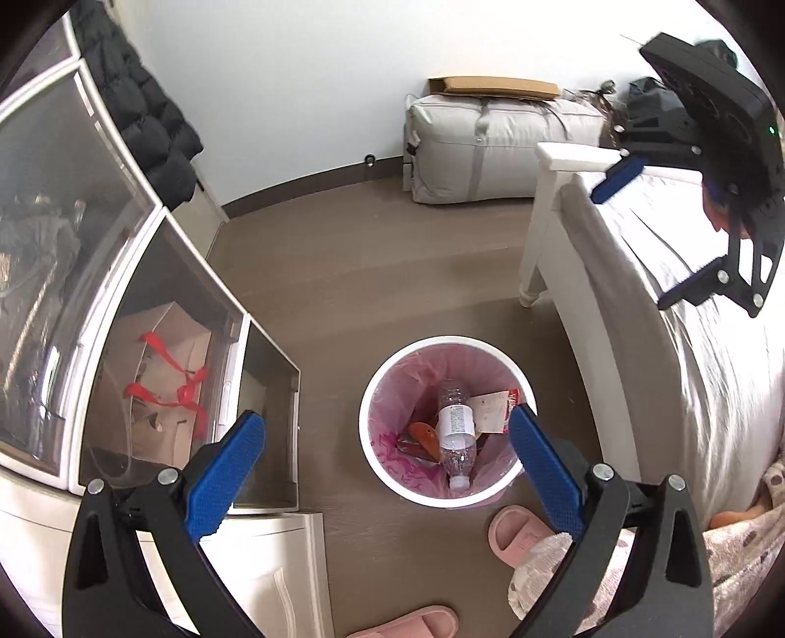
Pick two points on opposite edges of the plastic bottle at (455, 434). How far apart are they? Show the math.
True size ≈ 6.0 cm
Edge pixels: (438, 436), (474, 433)
Size in pixels = √((474 − 438)² + (436 − 433)²) = 36 px
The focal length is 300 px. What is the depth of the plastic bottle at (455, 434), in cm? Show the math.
Distance from the camera = focal length × true size / size in pixels = 300 × 6.0 / 36 = 50.0 cm
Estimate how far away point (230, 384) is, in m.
0.480
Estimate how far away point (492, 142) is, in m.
0.739
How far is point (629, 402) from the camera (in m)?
0.301
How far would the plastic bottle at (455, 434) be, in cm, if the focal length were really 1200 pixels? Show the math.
Distance from the camera = focal length × true size / size in pixels = 1200 × 6.0 / 36 = 200.0 cm
